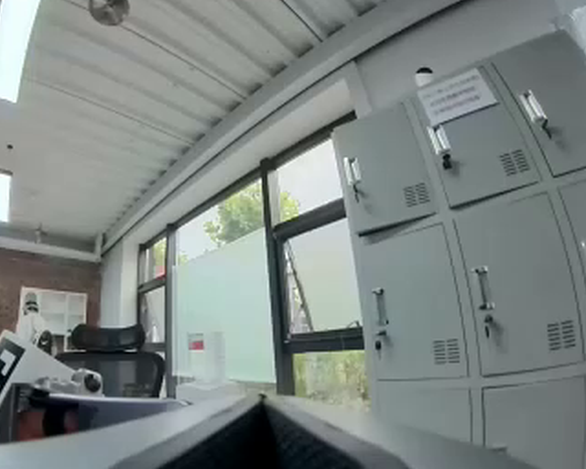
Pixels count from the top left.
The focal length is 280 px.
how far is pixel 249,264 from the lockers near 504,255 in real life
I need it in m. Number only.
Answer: 1.95
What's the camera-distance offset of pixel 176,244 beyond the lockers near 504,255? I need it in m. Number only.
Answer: 2.67
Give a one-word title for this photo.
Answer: Office
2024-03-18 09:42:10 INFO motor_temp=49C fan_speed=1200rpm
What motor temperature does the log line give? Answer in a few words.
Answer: 49 °C
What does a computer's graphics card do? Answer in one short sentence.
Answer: It produces the images that are shown on the screen.
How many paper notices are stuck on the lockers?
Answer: Just one
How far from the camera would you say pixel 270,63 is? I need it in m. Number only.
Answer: 1.88
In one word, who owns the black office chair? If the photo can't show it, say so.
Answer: Unknown
